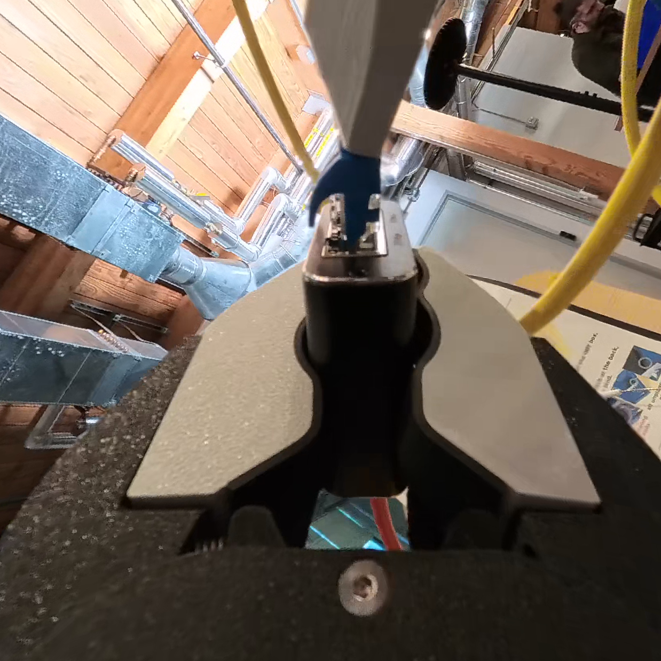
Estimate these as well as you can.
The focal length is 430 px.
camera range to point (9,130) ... 1.55 metres.
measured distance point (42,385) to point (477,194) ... 3.89 metres.
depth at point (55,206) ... 1.81 metres.
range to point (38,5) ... 1.91 metres.
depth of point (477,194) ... 4.21 metres.
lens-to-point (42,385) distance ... 2.11 metres.
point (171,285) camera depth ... 3.43 metres.
